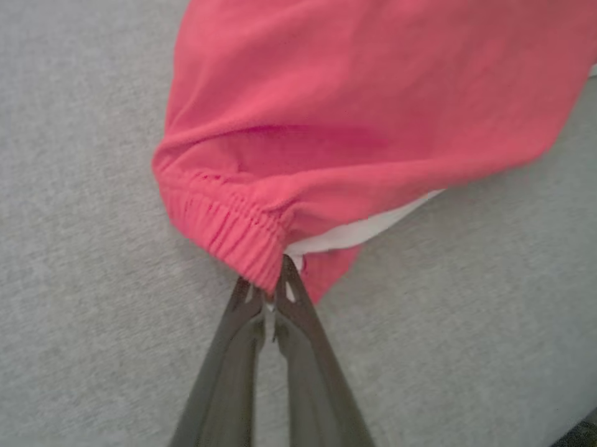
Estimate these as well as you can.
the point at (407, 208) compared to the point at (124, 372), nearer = the point at (124, 372)
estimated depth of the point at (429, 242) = 6 inches
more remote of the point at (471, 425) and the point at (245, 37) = the point at (471, 425)
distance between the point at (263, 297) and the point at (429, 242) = 4 inches
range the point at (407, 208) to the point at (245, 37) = 4 inches
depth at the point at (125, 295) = 4 inches
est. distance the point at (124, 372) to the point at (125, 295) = 1 inch
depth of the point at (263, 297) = 3 inches
